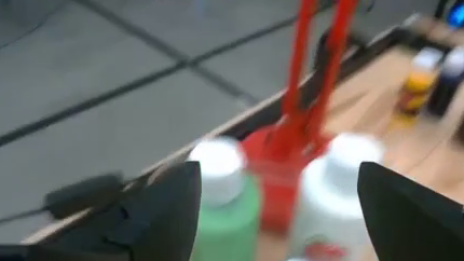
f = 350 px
how far should the hand go to the side and up or down to be in front of the green bottle at 227,203
Answer in cm. Answer: 2.5 cm left, 5.0 cm down
Sideways adjustment for the white bottle at 341,186? Answer in cm. Answer: 3.7 cm right
How far do you have to raise or lower the gripper, in its own frame, to point straight at the white bottle at 341,186? Answer in cm. Answer: 4.7 cm down
